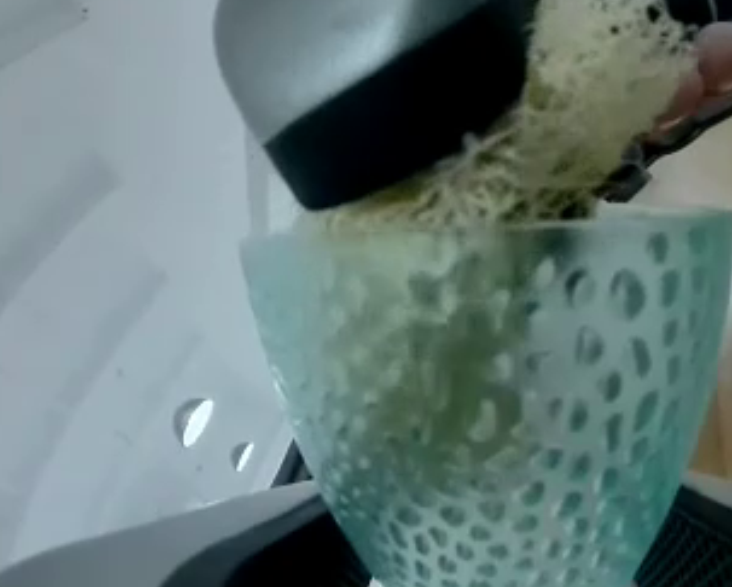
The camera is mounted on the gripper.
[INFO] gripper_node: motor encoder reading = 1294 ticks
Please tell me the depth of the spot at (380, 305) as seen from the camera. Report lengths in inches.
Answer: 1.6
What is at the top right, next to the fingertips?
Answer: A pale yellowish, net-like fibrous material
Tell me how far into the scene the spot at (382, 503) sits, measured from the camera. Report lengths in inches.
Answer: 2.1
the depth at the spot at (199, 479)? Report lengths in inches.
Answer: 187.7
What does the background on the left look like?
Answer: A smooth, pale grey-white surface
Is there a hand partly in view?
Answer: Yes, at the right edge
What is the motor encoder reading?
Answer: 1294 ticks
